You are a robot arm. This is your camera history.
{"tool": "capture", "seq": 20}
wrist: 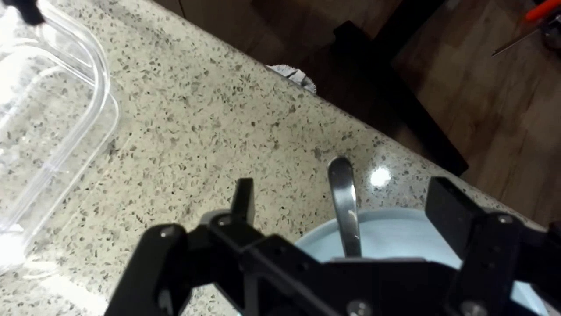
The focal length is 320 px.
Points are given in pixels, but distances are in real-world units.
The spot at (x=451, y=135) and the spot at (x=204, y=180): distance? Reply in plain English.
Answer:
distance from the spot at (x=451, y=135) to the spot at (x=204, y=180) is roughly 1.190 metres
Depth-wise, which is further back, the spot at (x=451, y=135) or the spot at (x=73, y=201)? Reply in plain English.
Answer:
Of the pair the spot at (x=451, y=135) and the spot at (x=73, y=201), the one farther out is the spot at (x=451, y=135).
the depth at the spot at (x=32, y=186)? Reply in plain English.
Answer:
The range from the camera to the spot at (x=32, y=186) is 0.230 metres.
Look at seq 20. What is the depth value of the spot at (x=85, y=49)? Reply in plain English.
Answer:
The z-distance from the camera to the spot at (x=85, y=49) is 0.192 metres.
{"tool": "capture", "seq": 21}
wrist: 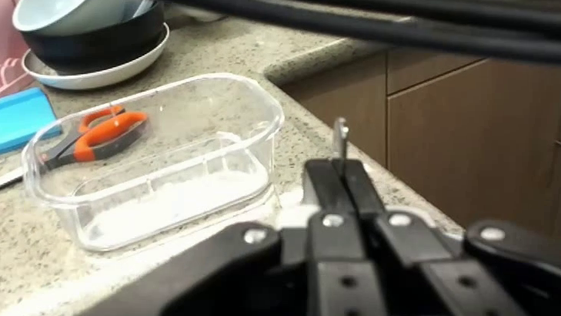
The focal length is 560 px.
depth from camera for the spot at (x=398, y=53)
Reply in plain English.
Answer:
Relative to the camera, the spot at (x=398, y=53) sits at a depth of 0.737 metres.
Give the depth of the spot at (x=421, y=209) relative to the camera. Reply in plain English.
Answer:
From the lens, the spot at (x=421, y=209) is about 0.412 metres away.
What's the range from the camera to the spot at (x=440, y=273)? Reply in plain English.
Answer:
From the viewpoint of this photo, the spot at (x=440, y=273) is 0.104 metres away.
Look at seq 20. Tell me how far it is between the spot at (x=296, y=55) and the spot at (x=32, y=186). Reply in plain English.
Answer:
The 3D distance between the spot at (x=296, y=55) and the spot at (x=32, y=186) comes to 1.067 metres.
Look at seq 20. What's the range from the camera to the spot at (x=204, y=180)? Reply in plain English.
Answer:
As far as I can tell, the spot at (x=204, y=180) is 0.246 metres from the camera.
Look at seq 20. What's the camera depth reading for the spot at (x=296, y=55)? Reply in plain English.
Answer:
The camera's distance to the spot at (x=296, y=55) comes out to 1.192 metres.
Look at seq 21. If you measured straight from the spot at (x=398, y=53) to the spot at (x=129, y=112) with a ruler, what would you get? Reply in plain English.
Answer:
The distance separating the spot at (x=398, y=53) and the spot at (x=129, y=112) is roughly 0.378 metres.
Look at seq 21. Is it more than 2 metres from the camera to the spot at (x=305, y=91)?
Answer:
nope
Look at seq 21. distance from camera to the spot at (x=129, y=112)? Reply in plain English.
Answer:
From the lens, the spot at (x=129, y=112) is about 0.514 metres away.
